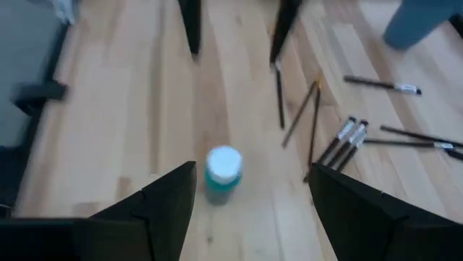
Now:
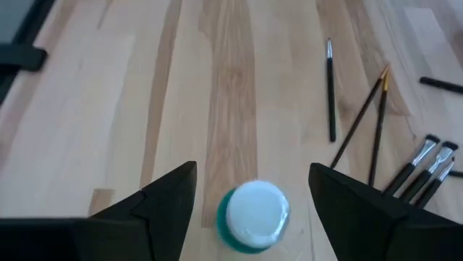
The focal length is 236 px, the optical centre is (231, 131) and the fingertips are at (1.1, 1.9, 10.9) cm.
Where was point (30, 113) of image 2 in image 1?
[65, 132]
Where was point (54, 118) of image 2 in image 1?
[83, 134]
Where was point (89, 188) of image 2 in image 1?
[113, 177]
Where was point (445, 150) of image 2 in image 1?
[360, 126]
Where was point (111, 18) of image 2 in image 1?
[113, 54]
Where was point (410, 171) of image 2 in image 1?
[337, 143]
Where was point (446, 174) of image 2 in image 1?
[361, 142]
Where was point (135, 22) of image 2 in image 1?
[131, 55]
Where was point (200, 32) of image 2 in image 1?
[182, 58]
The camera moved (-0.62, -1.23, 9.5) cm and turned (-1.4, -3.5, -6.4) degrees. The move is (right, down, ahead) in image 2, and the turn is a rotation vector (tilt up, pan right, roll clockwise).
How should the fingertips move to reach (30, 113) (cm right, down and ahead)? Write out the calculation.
Match in image 1: (65, 132)
Lens distortion: small
With the camera's turn undone = (65, 132) rotated by (1.4, 3.5, 6.4) degrees = (87, 109)
Disparity in x = 87 - 30 = 57 px
Pixels from centre = 87 - 231 = -144 px
Depth = (focal length * move right - pixels from centre * move ahead) / disparity = (236 * (-0.62) - (-144) * 9.5) / 57 = (-146.32 - (-1368)) / 57 = 1221.68 / 57 = 21.4 cm
Right of the camera: about -18.5 cm
Down from the camera: about -1.6 cm
From the fingertips = (right, down, depth) - fingertips = (-18.5, -1.6, 21.4) - (1.1, 1.9, 10.9) = (-19.6, -3.5, 10.5) cm
If I closed now, would that point be between the fingertips? no
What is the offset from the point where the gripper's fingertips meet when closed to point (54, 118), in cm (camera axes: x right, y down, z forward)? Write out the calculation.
Match in image 1: (83, 134)
Lens distortion: small
With the camera's turn undone = (83, 134) rotated by (1.4, 3.5, 6.4) degrees = (103, 113)
Disparity in x = 103 - 54 = 49 px
Pixels from centre = 103 - 231 = -128 px
Depth = (focal length * move right - pixels from centre * move ahead) / disparity = (236 * (-0.62) - (-128) * 9.5) / 49 = (-146.32 - (-1216)) / 49 = 1069.68 / 49 = 21.8 cm
Right of the camera: about -16.5 cm
Down from the camera: about -1.2 cm
From the fingertips = (right, down, depth) - fingertips = (-16.5, -1.2, 21.8) - (1.1, 1.9, 10.9) = (-17.6, -3.1, 10.9) cm
If I closed now, would that point be between the fingertips? no
